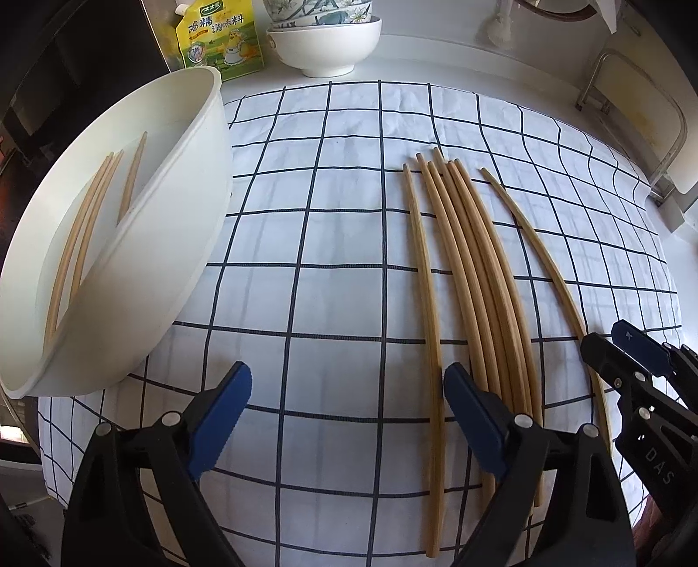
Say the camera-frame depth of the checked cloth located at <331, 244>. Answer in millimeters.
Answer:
I'd say 148 mm.
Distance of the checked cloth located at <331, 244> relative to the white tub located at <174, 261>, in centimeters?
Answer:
That's roughly 8.4 cm.
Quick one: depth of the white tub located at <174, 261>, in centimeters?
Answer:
Looks like 10.3 cm.
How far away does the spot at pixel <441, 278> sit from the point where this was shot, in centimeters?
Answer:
Estimated at 13.8 cm.
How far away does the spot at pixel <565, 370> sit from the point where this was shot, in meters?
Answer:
0.114 m.
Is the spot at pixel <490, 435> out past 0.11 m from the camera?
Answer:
No
